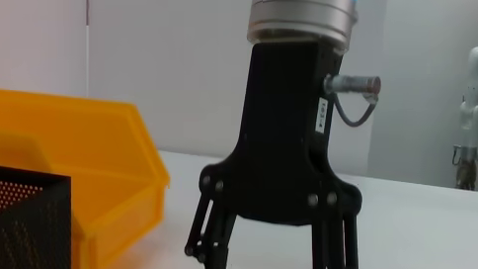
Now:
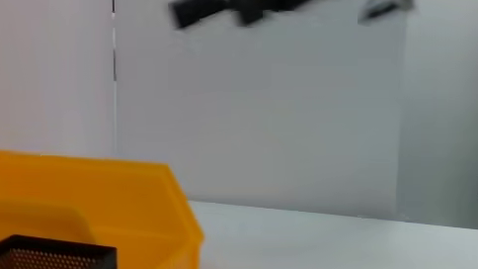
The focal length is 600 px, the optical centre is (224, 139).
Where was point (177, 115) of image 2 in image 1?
[151, 62]
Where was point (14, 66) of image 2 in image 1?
out of view
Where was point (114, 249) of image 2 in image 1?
[68, 178]
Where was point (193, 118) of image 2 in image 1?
[167, 66]
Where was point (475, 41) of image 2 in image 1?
[459, 9]
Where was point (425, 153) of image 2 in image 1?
[402, 121]
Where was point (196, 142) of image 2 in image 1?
[169, 92]
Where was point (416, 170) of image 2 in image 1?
[392, 137]
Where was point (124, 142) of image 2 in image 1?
[96, 89]
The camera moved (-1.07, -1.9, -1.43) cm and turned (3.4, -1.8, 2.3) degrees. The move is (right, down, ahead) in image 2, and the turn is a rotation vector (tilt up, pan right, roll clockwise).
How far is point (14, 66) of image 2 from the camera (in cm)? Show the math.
Match in image 1: out of view, so can't triangulate
Estimated depth ≈ 66.8 cm
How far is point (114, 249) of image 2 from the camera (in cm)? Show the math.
Match in image 1: (68, 178)
Lens distortion: small
Corrected for the turn = (68, 178) rotated by (-3.4, 1.8, -2.3) degrees = (90, 219)
Disparity in y = 219 - 249 = -30 px
Pixels from centre = 219 - 139 = 80 px
Depth = (focal length * move down - pixels from centre * move ahead) / disparity = (600 * (-1.9) - 80 * (-1.43)) / (-30) = (-1140 - (-114.4)) / (-30) = -1025.6 / (-30) = 34.2 cm
